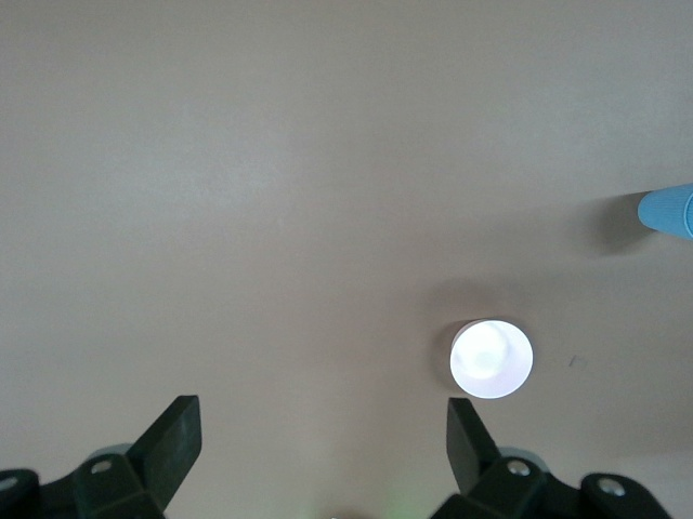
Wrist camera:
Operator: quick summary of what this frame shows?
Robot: Two black gripper fingers at the bottom edge over a plain pale surface, with a round white cup-like object near the right finger and a blue cylindrical object at the right edge.
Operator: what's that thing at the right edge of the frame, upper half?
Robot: a blue, textured cylindrical object, cut off by the frame
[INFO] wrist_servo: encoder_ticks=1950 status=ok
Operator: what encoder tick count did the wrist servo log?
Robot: The wrist servo logged 1950 ticks.
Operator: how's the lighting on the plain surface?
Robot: soft and dim, with blurry shadows
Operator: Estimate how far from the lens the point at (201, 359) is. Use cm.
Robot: 65.8 cm or so.
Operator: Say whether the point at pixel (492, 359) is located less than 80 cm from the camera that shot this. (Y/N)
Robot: Y
